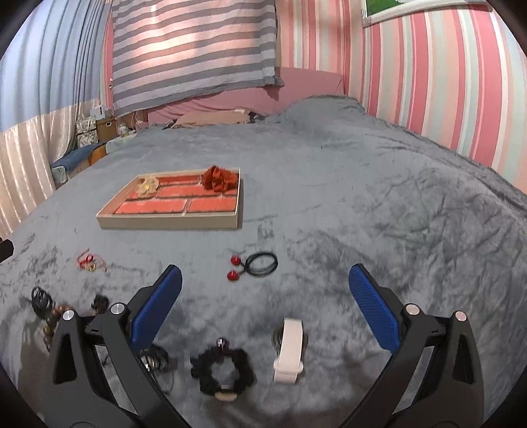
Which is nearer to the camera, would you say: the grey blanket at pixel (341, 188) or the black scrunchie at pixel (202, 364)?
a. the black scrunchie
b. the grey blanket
a
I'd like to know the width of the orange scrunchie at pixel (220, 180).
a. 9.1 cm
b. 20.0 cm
a
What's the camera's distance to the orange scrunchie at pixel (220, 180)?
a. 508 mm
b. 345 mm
a
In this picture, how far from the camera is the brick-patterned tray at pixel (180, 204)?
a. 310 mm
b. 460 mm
b
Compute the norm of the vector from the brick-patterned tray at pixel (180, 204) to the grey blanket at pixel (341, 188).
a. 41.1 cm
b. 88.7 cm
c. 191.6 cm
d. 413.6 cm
a
